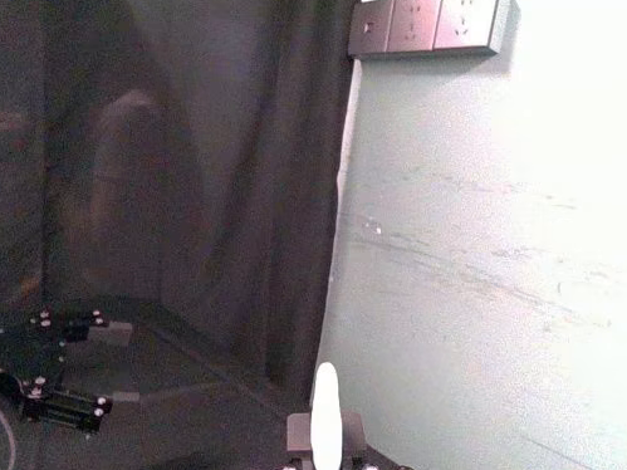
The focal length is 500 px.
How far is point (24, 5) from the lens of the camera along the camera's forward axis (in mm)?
679

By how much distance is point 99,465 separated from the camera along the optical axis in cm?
41.9

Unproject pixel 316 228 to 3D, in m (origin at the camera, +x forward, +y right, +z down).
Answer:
(0.918, 0.004, -0.012)

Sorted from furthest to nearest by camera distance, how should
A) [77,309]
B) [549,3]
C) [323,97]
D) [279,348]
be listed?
[279,348]
[323,97]
[77,309]
[549,3]

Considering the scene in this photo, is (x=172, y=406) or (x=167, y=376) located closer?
(x=172, y=406)

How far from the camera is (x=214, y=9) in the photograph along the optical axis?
0.804 m

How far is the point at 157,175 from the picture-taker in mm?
835

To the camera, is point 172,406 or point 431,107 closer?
point 172,406

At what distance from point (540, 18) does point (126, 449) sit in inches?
29.13

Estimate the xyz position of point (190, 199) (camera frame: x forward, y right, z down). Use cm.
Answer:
(86.7, -21.8, -6.3)

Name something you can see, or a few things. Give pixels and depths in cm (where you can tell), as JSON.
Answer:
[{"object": "dark curtain", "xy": [141, 128], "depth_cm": 80.4}, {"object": "spoon handle", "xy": [324, 400]}]

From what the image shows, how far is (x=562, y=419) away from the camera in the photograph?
0.677 metres

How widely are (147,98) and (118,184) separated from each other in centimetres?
14.8

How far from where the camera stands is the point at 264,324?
3.117 ft

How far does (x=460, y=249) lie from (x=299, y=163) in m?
0.320

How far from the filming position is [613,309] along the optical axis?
2.092 ft

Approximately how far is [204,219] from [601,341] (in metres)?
0.635

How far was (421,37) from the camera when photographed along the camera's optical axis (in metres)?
0.783
